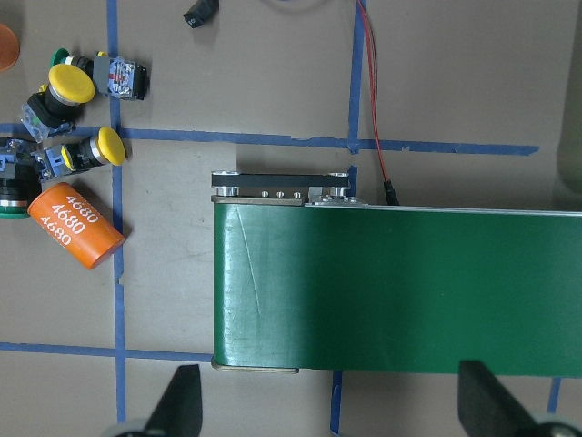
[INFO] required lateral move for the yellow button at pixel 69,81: left
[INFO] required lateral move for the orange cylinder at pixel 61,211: left
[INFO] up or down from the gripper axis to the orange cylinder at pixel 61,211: up
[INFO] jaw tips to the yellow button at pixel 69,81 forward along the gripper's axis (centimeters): 22.6
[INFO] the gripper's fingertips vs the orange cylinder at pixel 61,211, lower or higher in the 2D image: lower
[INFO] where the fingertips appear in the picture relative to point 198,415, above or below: above
